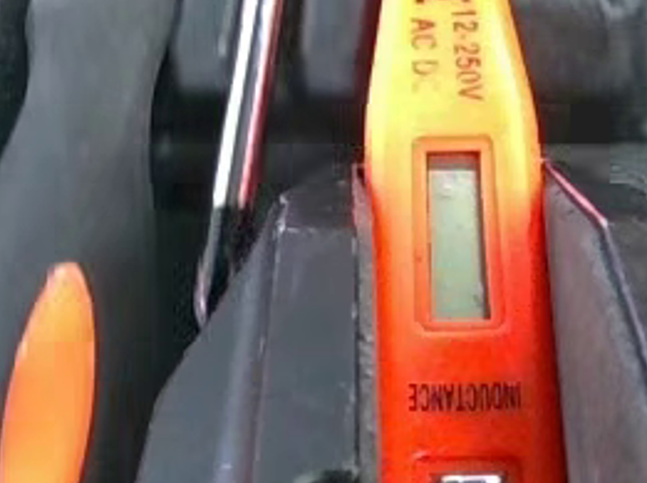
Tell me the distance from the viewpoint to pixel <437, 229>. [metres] 0.089m
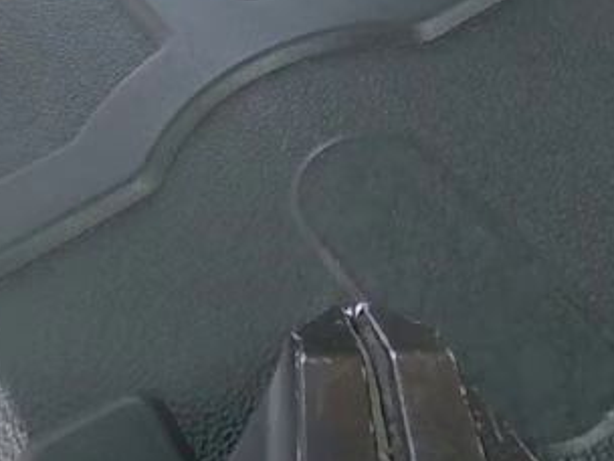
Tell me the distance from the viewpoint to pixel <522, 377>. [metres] 0.102m
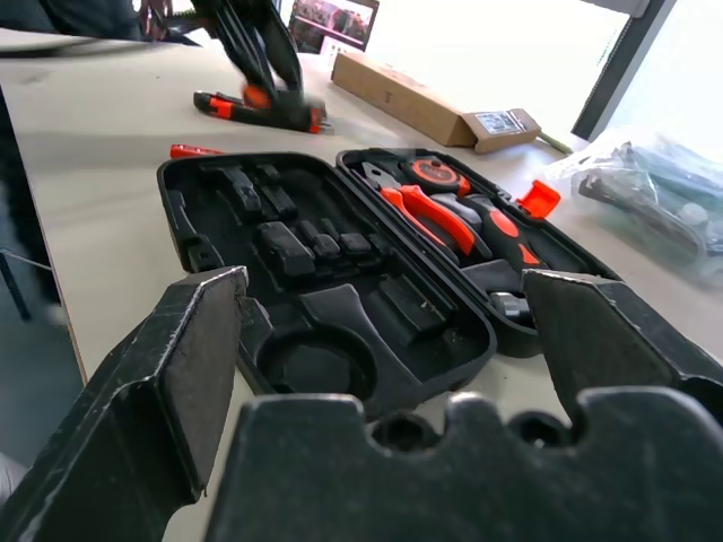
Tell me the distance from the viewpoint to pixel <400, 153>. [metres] 0.440m
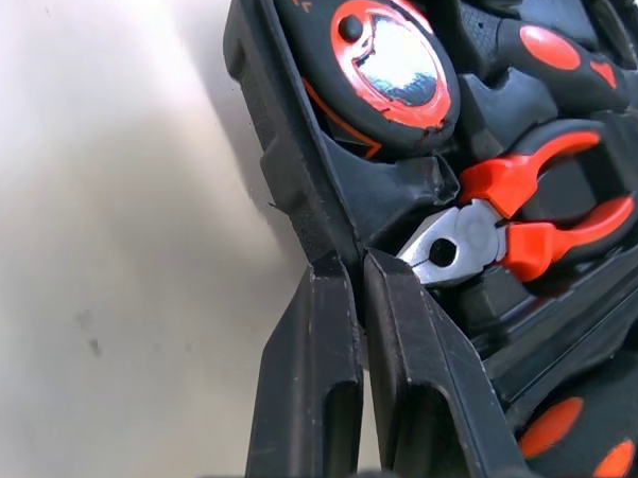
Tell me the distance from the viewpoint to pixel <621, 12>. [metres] 0.190m
